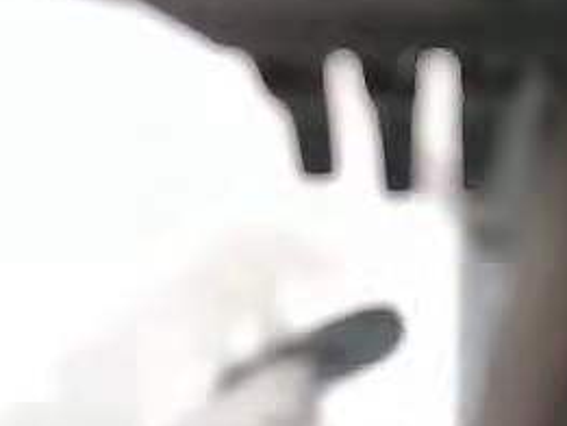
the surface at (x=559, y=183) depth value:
0.059 m.
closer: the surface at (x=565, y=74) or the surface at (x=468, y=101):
The surface at (x=565, y=74).
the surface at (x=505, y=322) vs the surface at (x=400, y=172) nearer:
The surface at (x=505, y=322).
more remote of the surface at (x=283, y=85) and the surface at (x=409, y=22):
The surface at (x=283, y=85).
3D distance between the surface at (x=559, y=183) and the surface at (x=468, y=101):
0.093 m.
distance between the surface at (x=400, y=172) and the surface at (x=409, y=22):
0.145 m.
